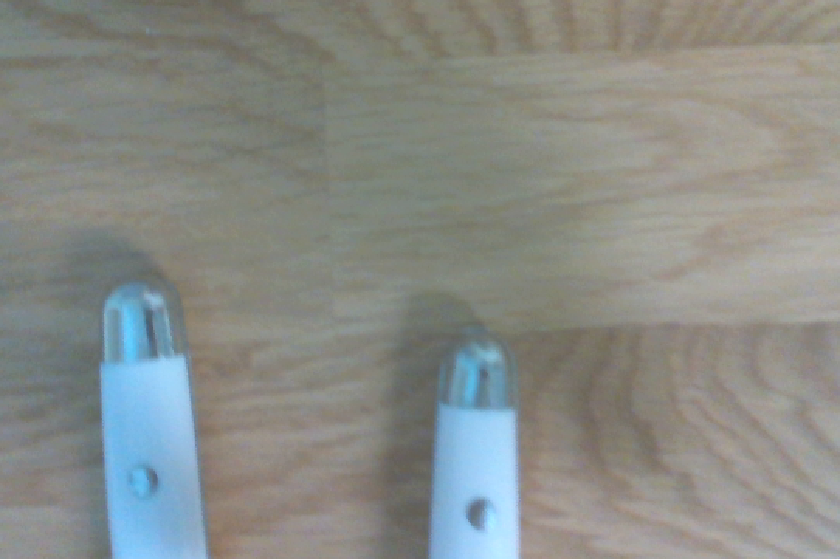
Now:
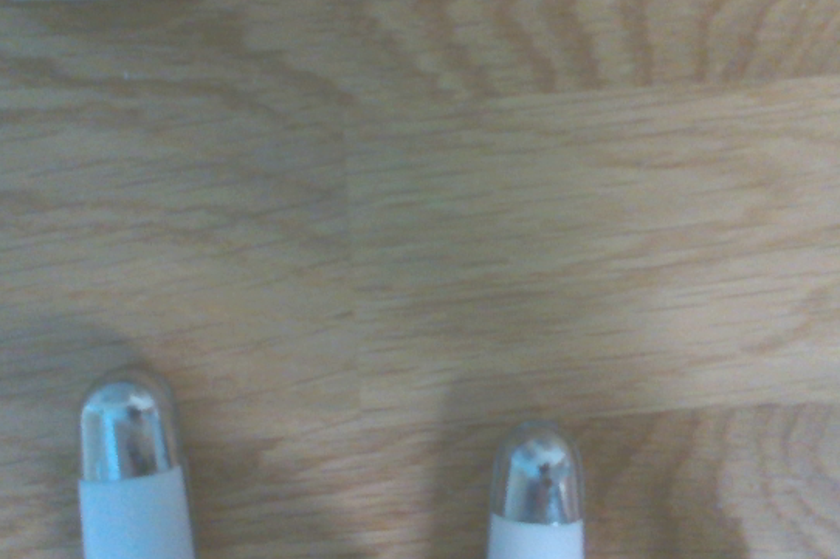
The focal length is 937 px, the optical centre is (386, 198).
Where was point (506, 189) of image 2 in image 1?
[456, 135]
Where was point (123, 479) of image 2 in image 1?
[137, 362]
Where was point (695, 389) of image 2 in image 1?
[610, 304]
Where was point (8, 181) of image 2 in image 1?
[46, 119]
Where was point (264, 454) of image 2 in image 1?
[253, 355]
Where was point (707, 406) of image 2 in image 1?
[620, 318]
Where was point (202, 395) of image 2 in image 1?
[201, 300]
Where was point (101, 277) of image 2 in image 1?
[121, 201]
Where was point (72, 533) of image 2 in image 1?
[90, 413]
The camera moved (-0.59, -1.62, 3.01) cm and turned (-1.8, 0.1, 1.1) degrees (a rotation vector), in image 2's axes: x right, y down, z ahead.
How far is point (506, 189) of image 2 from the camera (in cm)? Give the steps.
Match in image 1: (456, 135)
Lens distortion: small
With the camera's turn undone = (456, 135) rotated by (1.8, -0.1, -1.1) degrees = (453, 104)
Disparity in y = 104 − 189 = -85 px
Pixels from centre = 104 − 198 = -94 px
Depth = (focal length × move down − pixels from centre × move ahead) / disparity = (937 × (-1.62) − (-94) × 3.01) / (-85) = (-1517.94 − (-282.94)) / (-85) = -1235 / (-85) = 14.5 cm
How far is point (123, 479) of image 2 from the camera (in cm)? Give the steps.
Match in image 1: (137, 362)
Lens distortion: small
With the camera's turn undone = (137, 362) rotated by (1.8, -0.1, -1.1) degrees = (139, 337)
Disparity in y = 337 − 479 = -142 px
Pixels from centre = 337 − 198 = 139 px
Depth = (focal length × move down − pixels from centre × move ahead) / disparity = (937 × (-1.62) − 139 × 3.01) / (-142) = (-1517.94 − 418.39) / (-142) = -1936.33 / (-142) = 13.6 cm
